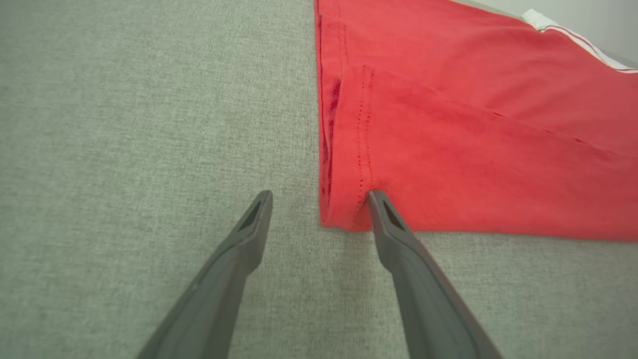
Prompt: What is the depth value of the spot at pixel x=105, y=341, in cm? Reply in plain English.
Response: The distance between the lens and the spot at pixel x=105, y=341 is 7.9 cm.

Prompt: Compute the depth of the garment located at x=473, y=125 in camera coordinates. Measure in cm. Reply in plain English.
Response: In camera coordinates, the garment located at x=473, y=125 has a depth of 14.6 cm.

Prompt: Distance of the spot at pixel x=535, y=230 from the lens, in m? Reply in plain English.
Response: In camera coordinates, the spot at pixel x=535, y=230 has a depth of 0.126 m.

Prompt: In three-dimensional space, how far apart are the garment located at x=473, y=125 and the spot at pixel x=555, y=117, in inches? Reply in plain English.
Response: Measured in 3D, the distance from the garment located at x=473, y=125 to the spot at pixel x=555, y=117 is 3.2 in.

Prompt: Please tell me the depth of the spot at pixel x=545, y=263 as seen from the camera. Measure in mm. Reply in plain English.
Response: The range from the camera to the spot at pixel x=545, y=263 is 118 mm.

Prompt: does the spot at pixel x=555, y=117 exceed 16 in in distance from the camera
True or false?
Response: False

